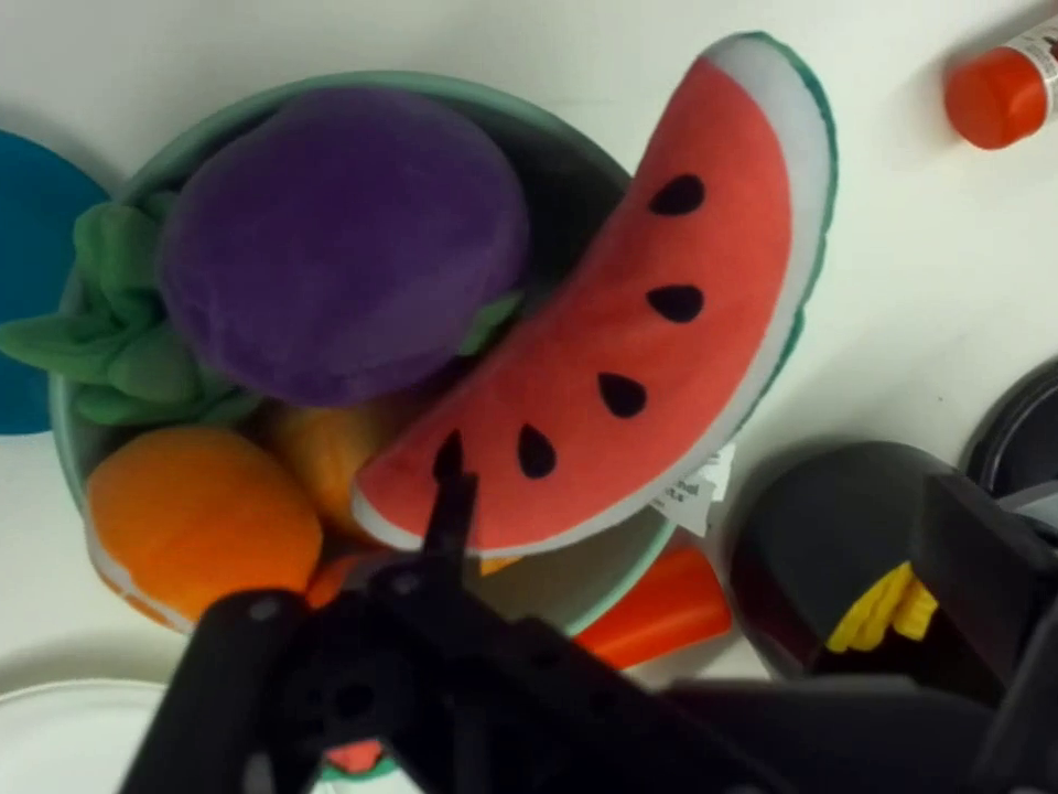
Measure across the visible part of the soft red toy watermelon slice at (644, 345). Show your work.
Actual size ≈ 4.7 cm
Endpoints: (565, 281), (741, 425)
Apparent size = √((741 - 565)² + (425 - 281)²) = 227 px
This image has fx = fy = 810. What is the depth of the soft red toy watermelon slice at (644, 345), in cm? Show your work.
Depth = focal length × actual size / apparent size = 810 × 4.7 / 227 = 16.8 cm
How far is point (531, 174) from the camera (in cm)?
20.6
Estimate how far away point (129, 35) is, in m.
0.244
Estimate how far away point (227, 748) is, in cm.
8.4
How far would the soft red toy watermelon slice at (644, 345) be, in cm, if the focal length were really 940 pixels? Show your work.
Depth = focal length × actual size / apparent size = 940 × 4.7 / 227 = 19.5 cm
